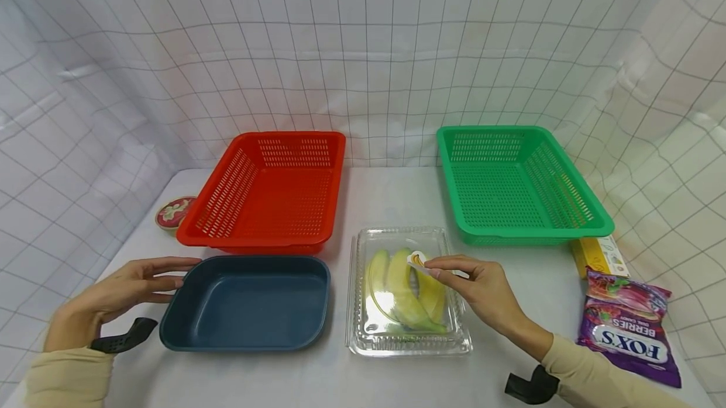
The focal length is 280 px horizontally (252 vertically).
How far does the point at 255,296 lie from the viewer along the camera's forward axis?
475 millimetres

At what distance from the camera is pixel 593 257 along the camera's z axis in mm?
490

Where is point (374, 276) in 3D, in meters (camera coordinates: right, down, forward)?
(0.020, 0.139, 0.484)

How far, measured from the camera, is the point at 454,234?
585mm

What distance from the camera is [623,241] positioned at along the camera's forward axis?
511 millimetres

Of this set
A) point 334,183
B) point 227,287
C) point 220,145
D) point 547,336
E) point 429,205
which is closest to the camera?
point 547,336

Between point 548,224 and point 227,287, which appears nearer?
point 227,287

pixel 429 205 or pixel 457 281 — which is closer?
pixel 457 281

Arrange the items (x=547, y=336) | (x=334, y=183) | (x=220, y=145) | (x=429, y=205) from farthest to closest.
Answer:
(x=220, y=145) → (x=429, y=205) → (x=334, y=183) → (x=547, y=336)

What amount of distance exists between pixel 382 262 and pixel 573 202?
399 mm

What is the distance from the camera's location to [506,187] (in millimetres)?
663

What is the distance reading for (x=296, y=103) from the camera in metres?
0.622

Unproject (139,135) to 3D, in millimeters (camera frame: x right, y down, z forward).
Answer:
(-492, -169, 647)

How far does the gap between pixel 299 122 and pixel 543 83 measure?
53.6 cm

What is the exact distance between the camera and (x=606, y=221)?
1.502 feet

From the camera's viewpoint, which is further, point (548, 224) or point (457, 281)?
point (548, 224)

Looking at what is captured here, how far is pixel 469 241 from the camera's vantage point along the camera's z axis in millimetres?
550

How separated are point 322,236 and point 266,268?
116mm

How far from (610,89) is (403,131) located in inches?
16.01

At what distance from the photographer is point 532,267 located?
0.520 metres

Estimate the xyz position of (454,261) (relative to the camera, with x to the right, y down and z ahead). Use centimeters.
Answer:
(12.5, 8.7, 37.6)

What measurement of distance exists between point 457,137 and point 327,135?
314mm

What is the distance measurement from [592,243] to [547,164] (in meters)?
0.218
